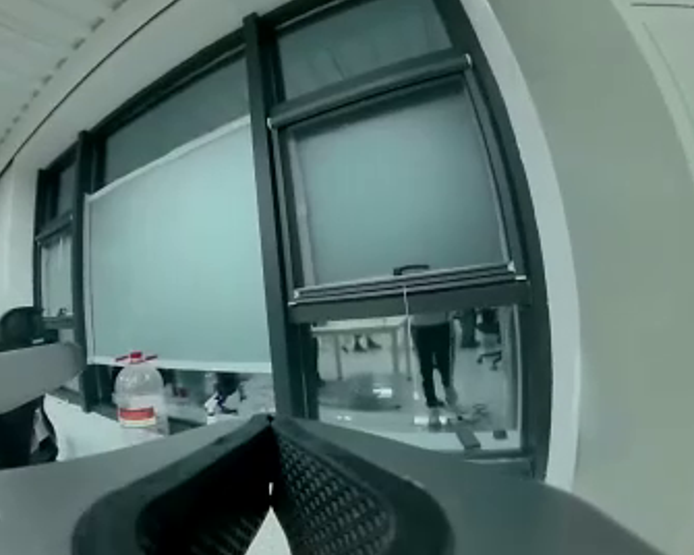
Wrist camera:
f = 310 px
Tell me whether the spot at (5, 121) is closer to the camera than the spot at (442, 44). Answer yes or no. no
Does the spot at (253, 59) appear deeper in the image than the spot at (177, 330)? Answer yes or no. no
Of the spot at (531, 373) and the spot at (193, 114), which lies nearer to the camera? the spot at (531, 373)
